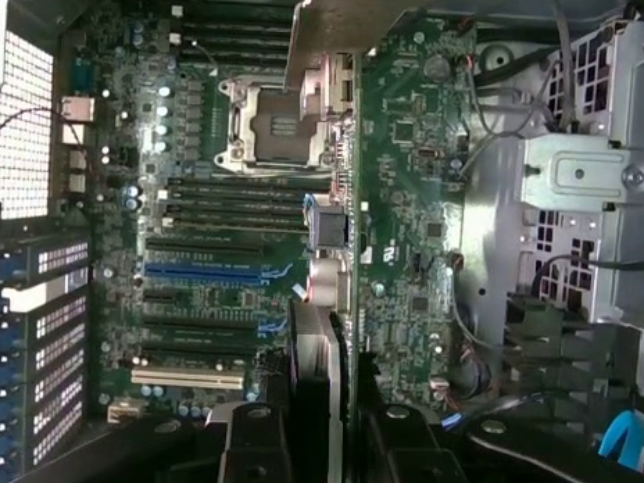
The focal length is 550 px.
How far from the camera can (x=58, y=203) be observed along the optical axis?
38.5 centimetres

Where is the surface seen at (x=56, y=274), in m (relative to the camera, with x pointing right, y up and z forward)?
(-0.174, -0.021, 0.348)

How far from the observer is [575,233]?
38.7 cm

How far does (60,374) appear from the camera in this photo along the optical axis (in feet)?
1.198

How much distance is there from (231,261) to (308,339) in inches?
11.52

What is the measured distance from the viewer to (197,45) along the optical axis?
0.401 meters

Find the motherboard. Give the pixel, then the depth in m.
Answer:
[190, 225], 0.413 m

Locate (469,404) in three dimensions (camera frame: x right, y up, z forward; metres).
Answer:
(0.115, -0.127, 0.441)

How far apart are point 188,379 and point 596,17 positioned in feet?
1.335

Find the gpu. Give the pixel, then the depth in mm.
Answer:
(331, 292), 147 mm

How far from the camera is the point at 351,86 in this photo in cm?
13.6

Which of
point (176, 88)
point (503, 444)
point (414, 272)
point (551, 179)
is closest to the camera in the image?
point (503, 444)

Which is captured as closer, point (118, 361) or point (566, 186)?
point (566, 186)

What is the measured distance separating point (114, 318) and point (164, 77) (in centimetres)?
19.1

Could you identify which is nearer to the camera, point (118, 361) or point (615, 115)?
point (615, 115)

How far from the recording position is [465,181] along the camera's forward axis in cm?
42.5

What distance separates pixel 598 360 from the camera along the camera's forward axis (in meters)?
0.365

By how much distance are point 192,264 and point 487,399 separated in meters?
0.254

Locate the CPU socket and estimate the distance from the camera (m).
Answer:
(261,121), 0.411 m

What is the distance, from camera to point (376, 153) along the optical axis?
422 millimetres
